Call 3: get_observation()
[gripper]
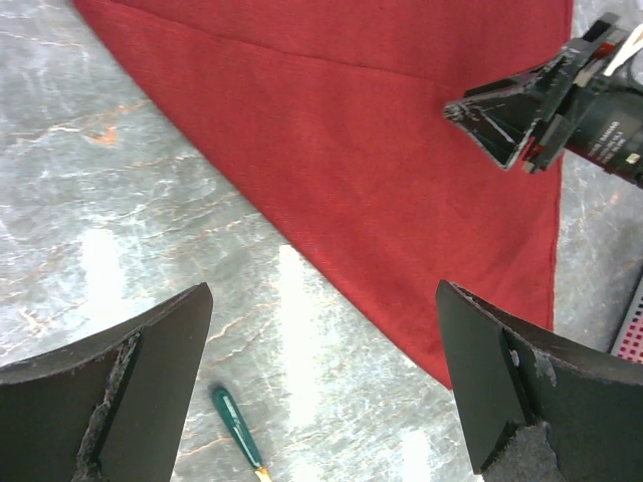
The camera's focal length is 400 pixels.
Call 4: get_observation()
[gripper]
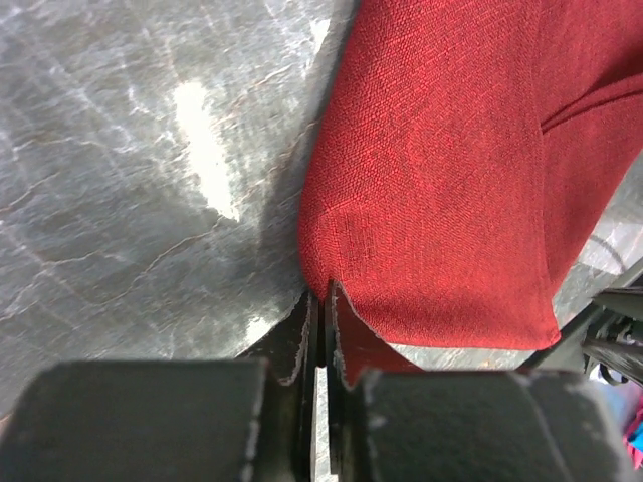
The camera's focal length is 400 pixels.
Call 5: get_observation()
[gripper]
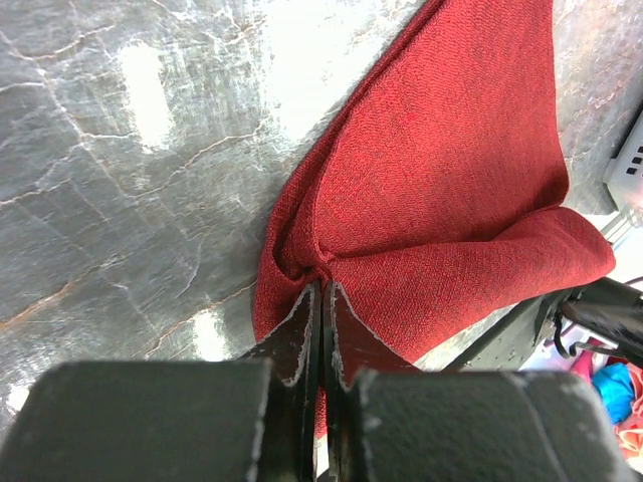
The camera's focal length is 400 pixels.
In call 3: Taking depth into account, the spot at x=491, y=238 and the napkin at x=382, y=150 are 16.4 centimetres apart.
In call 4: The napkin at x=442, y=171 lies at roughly 16.9 centimetres from the camera.
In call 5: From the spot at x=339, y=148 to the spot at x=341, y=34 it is 3.5 centimetres.
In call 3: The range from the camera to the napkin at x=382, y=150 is 36.7 centimetres.
